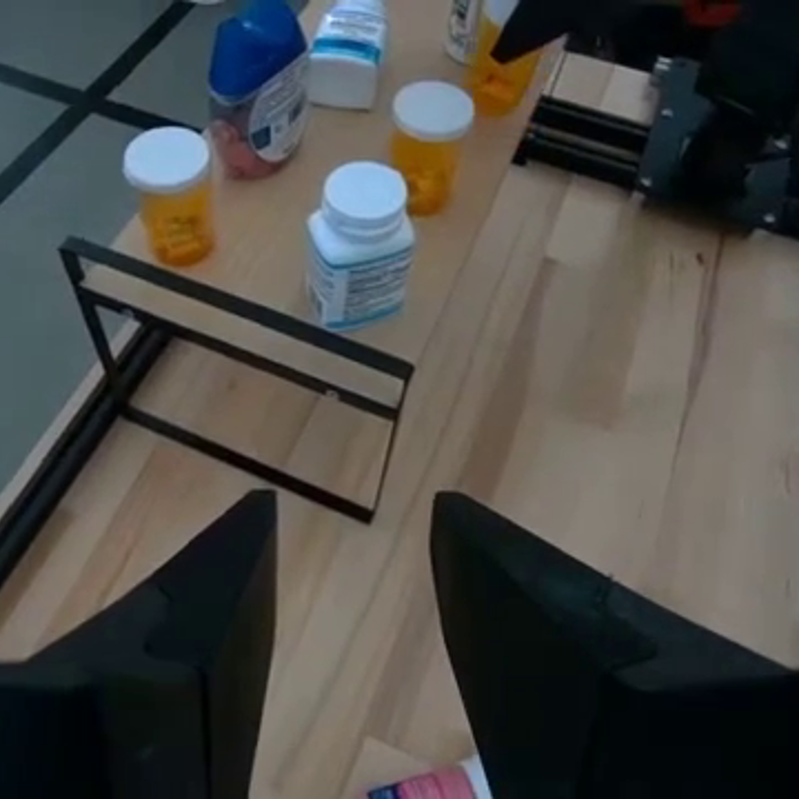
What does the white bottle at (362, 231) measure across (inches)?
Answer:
2.0 in
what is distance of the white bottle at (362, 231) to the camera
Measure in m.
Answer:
0.337 m
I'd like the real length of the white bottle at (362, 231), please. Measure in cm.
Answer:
8.6 cm
